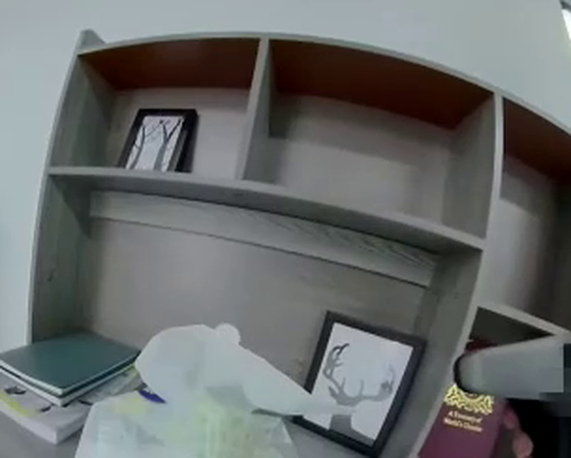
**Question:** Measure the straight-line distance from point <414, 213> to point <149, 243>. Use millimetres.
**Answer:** Roughly 437 millimetres.

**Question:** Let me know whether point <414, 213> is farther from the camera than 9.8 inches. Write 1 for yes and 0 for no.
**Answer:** 1

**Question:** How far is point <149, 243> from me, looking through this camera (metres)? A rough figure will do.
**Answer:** It's 0.46 metres away.

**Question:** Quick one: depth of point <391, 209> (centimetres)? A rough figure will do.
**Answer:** It's 47 centimetres away.

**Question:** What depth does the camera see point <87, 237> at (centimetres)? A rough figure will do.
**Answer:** 45 centimetres.

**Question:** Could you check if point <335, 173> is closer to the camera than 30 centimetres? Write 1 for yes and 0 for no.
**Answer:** 0

